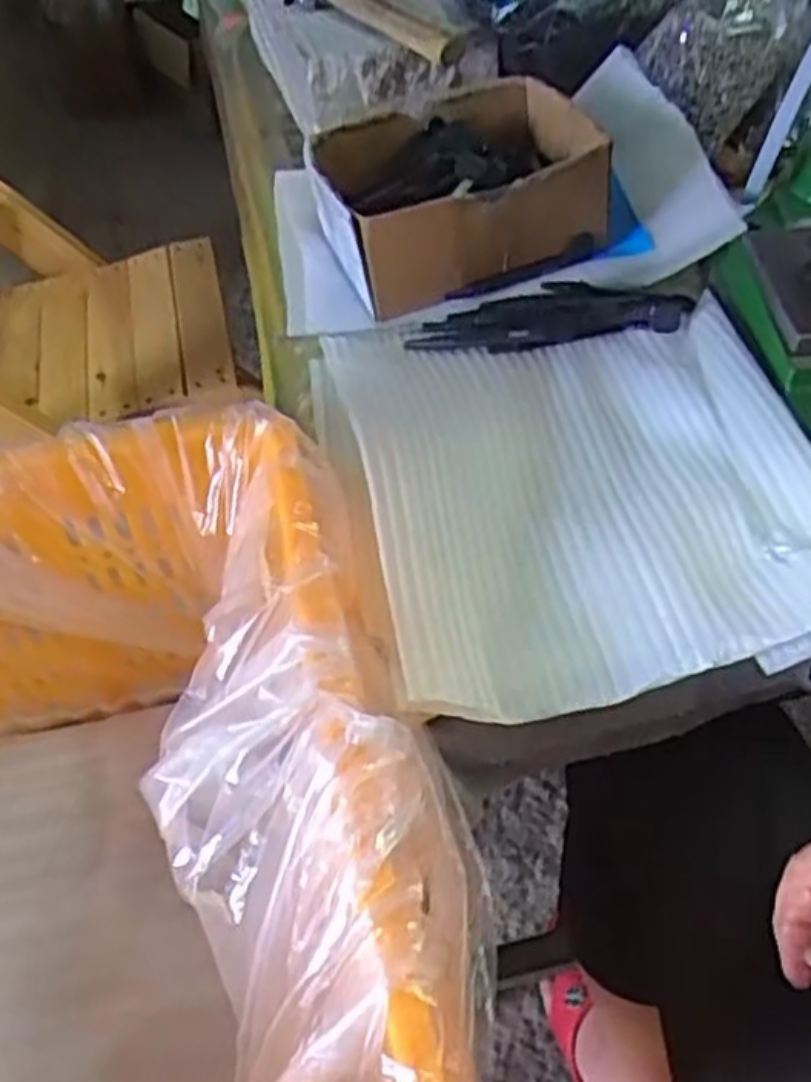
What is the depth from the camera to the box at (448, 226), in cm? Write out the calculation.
Opposite edges: (324, 234), (611, 144)
Real size parallel to the image plane ≈ 18.7 cm
Size in the image = √((611 − 324)² + (234 − 144)²) = 301 px
Focal length ≈ 970 px
Distance from the camera = focal length × real size ÷ size in the image = 970 × 18.7 ÷ 301 = 60.3 cm
